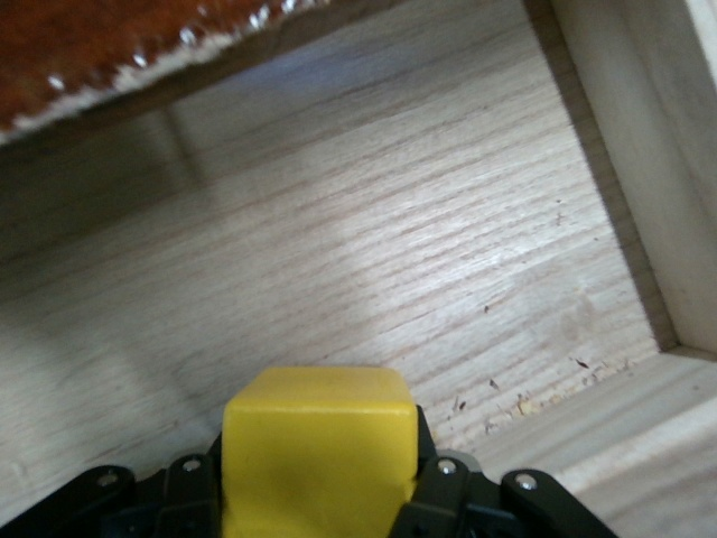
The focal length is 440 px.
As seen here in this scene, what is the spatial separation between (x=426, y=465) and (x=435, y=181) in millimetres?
100

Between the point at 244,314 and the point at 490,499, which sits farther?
the point at 244,314

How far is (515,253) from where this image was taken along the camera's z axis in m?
0.169

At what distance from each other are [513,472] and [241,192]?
12.6 cm

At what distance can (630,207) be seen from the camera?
0.558 feet

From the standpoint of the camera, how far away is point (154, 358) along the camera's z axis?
0.159m

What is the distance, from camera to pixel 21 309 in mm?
155

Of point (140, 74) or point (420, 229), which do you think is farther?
point (420, 229)

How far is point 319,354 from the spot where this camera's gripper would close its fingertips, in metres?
0.029

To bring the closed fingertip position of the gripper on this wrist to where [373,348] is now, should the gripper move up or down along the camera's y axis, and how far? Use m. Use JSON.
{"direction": "up", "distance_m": 0.030}

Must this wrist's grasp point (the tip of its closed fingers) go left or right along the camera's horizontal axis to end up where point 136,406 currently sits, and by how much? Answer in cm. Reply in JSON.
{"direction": "left", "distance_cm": 7.2}

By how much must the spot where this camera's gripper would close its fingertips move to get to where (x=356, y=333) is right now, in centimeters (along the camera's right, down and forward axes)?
(0.9, -3.6, 0.1)

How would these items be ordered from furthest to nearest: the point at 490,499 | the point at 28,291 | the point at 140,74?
the point at 28,291 > the point at 490,499 > the point at 140,74

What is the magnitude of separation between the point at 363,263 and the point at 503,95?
84 millimetres

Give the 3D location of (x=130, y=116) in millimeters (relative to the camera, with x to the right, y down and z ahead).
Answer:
(-45, -30, 83)

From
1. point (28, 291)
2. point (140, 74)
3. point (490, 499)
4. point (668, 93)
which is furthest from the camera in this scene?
point (28, 291)

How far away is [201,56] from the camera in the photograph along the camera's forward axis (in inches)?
2.95

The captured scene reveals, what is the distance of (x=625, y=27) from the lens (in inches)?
5.45

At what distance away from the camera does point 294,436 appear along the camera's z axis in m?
0.108

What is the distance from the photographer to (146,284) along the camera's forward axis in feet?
0.517

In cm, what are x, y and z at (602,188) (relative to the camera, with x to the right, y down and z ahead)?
(9.5, -3.2, 17.0)

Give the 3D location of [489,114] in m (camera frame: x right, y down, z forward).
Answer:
(0.049, -0.060, 0.165)

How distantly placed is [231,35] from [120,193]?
0.105 m

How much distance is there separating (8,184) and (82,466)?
0.346 feet

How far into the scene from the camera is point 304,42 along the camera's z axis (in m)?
0.085

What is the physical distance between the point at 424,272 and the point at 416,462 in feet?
0.242
